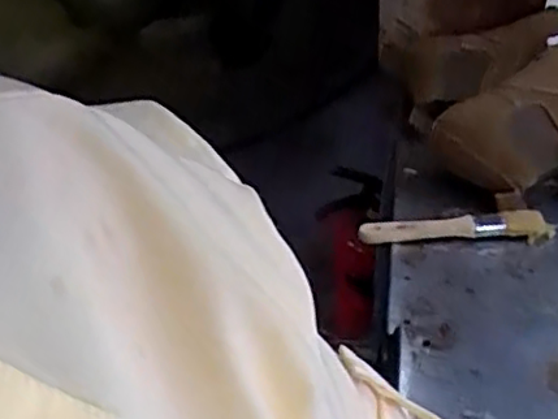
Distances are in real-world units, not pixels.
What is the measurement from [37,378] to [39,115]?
0.070m

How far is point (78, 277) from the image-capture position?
193mm

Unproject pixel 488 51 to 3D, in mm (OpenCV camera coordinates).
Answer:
(261, -197, 961)

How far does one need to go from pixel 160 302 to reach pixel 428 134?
0.749 meters

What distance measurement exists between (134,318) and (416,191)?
0.702 metres

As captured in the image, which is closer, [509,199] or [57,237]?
[57,237]

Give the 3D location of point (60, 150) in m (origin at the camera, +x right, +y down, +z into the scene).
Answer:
(-0.058, -0.016, 0.206)

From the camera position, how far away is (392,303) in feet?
2.080

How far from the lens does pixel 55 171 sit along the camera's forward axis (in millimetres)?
203

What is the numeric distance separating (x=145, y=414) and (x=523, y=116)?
68.7 cm

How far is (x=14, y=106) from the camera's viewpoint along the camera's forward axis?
20.6 cm

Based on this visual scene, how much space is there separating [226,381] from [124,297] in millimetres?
34

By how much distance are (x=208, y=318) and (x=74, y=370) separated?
0.035 m

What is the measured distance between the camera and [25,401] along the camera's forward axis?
0.584 feet

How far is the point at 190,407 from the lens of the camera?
7.53 inches

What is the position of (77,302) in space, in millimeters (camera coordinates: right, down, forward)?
(-49, 23, 191)

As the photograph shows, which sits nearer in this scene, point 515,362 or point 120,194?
point 120,194

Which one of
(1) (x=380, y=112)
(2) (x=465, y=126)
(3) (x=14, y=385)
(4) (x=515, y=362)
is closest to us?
(3) (x=14, y=385)

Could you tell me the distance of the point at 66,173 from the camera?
0.669 ft

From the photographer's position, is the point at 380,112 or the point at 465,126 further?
the point at 380,112

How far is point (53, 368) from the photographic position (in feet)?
0.601

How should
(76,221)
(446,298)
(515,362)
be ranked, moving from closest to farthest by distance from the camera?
(76,221)
(515,362)
(446,298)

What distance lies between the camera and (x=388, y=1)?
3.652 feet
